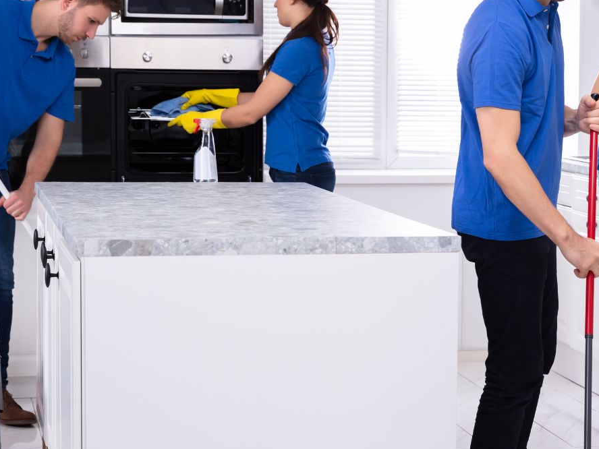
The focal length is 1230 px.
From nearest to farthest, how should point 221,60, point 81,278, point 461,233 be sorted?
point 81,278 → point 461,233 → point 221,60

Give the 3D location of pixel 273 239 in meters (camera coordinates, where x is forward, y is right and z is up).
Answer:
(2.25, -0.05, -0.03)

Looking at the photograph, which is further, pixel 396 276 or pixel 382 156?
pixel 382 156

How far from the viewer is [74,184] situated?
3.44 m

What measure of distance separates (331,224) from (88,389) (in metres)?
0.58

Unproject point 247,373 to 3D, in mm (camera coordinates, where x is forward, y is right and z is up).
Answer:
(2287, -94, -276)

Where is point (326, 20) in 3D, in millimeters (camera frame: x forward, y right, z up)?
(3870, 84, 640)

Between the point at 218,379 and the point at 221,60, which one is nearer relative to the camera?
the point at 218,379

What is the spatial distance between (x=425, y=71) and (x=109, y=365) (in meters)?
3.28

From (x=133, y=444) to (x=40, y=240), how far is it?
109 cm

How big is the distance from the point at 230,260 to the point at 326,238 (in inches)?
7.1

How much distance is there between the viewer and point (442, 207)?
5131 mm

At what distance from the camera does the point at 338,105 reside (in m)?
5.22

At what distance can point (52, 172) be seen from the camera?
4221mm

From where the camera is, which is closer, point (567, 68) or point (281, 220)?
point (281, 220)

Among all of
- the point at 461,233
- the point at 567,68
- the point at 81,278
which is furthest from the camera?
the point at 567,68

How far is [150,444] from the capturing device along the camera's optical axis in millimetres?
2256

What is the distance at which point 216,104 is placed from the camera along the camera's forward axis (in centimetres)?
412

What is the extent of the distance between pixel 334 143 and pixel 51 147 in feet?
5.20

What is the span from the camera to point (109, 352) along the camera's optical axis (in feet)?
7.29

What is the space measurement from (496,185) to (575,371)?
2212mm

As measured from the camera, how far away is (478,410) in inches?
107

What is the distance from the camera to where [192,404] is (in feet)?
7.44
